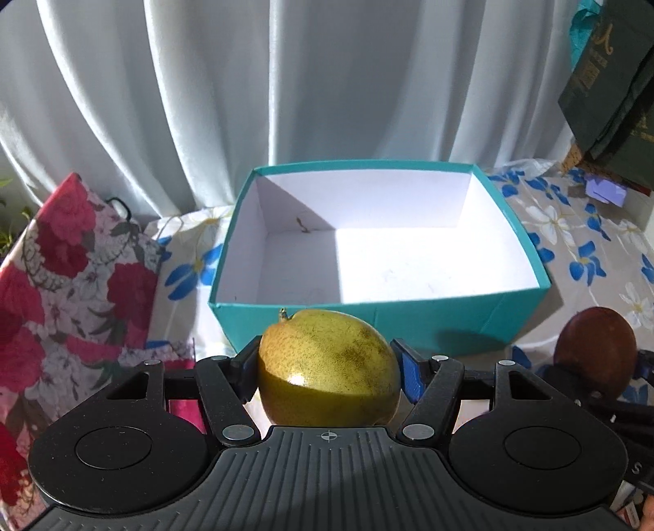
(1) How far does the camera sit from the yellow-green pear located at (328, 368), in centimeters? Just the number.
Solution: 10.3
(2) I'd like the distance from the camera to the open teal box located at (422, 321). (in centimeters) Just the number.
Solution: 23.6
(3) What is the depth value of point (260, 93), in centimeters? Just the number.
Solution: 36.4
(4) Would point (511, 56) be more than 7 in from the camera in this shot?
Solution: yes
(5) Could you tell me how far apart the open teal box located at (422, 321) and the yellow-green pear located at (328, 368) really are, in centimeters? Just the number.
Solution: 15.4
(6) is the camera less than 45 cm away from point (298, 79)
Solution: yes
